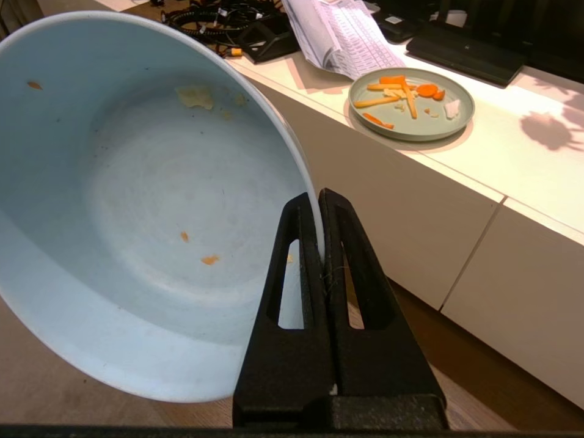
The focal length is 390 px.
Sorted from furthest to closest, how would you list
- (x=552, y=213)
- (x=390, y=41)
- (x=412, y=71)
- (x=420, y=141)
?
1. (x=390, y=41)
2. (x=412, y=71)
3. (x=420, y=141)
4. (x=552, y=213)

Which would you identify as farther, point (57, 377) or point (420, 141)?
point (57, 377)

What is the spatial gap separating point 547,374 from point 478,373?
15.6 centimetres

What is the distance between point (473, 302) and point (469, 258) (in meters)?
0.096

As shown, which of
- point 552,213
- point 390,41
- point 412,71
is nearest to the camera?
point 552,213

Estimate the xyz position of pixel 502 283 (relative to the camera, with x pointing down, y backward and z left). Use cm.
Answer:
(9.7, -59.4, -31.2)

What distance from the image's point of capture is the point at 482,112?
2.136 ft

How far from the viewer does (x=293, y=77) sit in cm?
72.6

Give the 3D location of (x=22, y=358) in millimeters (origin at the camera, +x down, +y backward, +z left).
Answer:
(289, -797, 558)

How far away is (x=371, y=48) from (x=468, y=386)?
66.4 cm

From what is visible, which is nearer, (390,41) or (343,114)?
(343,114)

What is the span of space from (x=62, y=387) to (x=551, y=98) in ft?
3.422

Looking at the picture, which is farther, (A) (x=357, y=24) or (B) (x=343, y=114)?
(A) (x=357, y=24)

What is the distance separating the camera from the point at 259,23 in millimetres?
798

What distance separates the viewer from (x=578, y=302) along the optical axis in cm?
52.2

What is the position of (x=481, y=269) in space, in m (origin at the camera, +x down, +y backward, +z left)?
(0.078, -0.607, -0.286)

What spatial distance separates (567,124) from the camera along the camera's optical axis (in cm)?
63.0

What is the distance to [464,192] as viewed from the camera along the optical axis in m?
0.548

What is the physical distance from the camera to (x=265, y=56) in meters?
0.766

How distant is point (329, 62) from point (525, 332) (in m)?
0.534

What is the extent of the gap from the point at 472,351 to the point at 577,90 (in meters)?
0.522

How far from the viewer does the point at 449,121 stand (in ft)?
2.051

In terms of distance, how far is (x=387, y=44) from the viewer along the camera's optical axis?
0.769m
